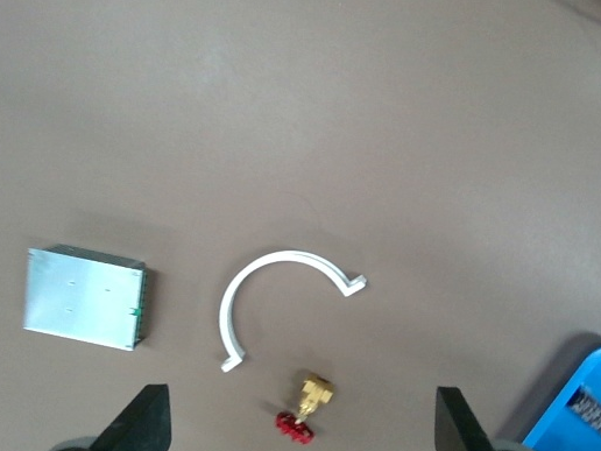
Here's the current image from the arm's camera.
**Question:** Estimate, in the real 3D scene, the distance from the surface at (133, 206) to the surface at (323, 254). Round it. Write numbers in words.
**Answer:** Nine inches

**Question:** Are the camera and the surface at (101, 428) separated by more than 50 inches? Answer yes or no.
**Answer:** No

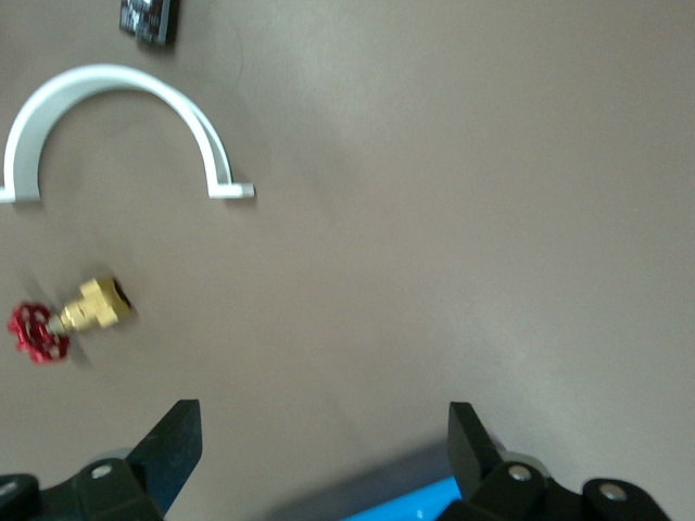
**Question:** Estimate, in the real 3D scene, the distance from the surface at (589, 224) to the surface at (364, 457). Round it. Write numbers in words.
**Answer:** Ten inches

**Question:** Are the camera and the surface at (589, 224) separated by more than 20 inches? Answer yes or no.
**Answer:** No

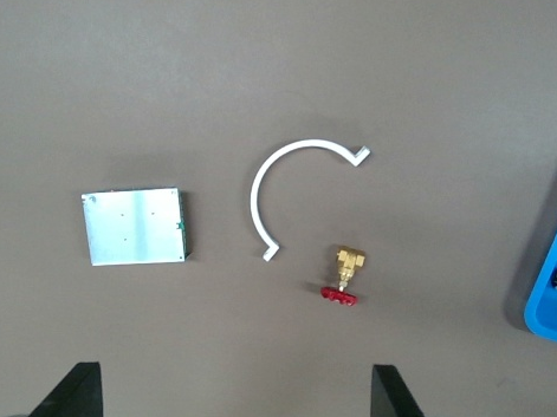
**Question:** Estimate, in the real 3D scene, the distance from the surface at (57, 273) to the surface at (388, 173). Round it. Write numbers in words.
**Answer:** Nineteen inches

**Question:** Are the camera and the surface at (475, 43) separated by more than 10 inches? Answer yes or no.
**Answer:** Yes

